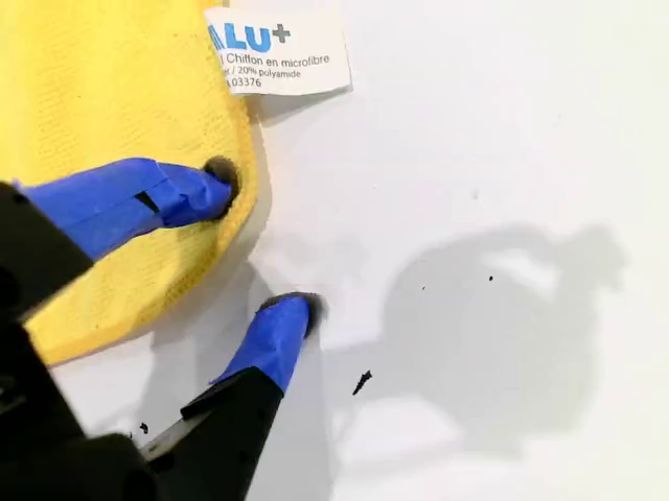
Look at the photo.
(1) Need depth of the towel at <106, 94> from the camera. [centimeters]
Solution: roughly 16.5 cm
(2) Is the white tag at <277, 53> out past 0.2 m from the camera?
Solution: no
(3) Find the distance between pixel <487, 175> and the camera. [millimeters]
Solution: roughly 135 mm
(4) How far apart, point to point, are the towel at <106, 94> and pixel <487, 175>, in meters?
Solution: roughly 0.131 m
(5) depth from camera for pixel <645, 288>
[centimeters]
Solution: roughly 12.6 cm
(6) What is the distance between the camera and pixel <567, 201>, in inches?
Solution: roughly 5.1 in
